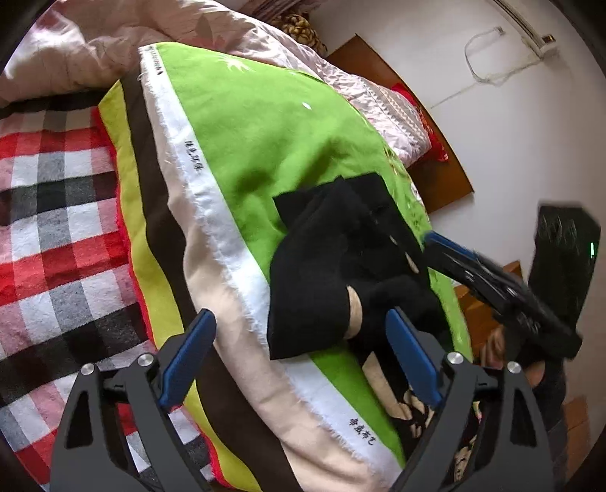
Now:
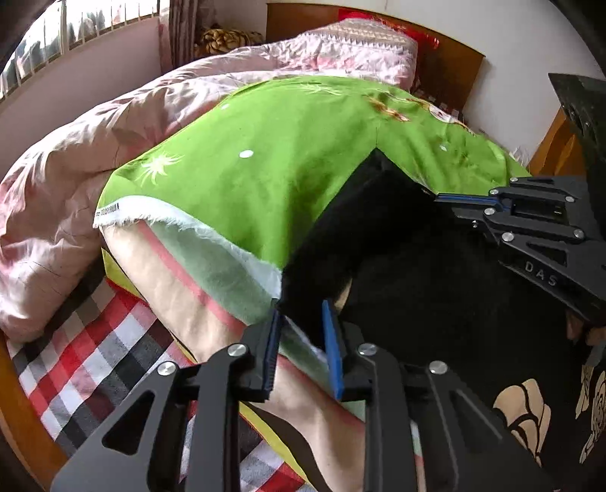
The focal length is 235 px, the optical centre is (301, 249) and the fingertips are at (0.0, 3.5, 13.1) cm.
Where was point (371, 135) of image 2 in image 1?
[378, 161]
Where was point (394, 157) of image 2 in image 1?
[386, 182]
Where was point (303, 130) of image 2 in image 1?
[345, 124]
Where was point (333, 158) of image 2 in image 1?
[355, 150]
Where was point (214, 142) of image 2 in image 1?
[287, 84]
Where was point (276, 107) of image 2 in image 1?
[335, 100]
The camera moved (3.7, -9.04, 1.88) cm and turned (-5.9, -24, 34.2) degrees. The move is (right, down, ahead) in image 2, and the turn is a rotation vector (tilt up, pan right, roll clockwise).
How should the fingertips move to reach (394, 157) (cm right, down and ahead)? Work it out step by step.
In image 1: (386, 182)
Lens distortion: noticeable, but triangulation still works here
Without the rotation = (386, 182) rotated by (5.9, 24, -34.2) degrees = (442, 54)
Parallax in y = 54 - 157 = -103 px
Pixels from centre = 54 - 249 = -195 px
Depth = (focal length · move down - pixels from centre · move ahead) / parallax = (235 · (-9.04) - (-195) · 1.88) / (-103) = (-2124.4 - (-366.6)) / (-103) = -1757.8 / (-103) = 17.1 cm
Right of the camera ≈ 7.6 cm
Down from the camera ≈ -7.5 cm
Offset = (right, down, depth) - fingertips = (7.6, -7.5, 17.1) - (0.0, 3.5, 13.1) = (7.6, -11.0, 4.0) cm
Would closing now pinch that exact spot? no
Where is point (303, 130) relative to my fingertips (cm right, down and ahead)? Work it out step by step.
In image 1: (345, 124)
Lens distortion: too large to triangulate
Estimated depth ≈ 17.3 cm
Right of the camera ≈ 0.1 cm
Down from the camera ≈ -9.7 cm
Offset = (right, down, depth) - fingertips = (0.1, -9.7, 17.3) - (0.0, 3.5, 13.1) = (0.1, -13.2, 4.2) cm
Would closing now pinch that exact spot? no
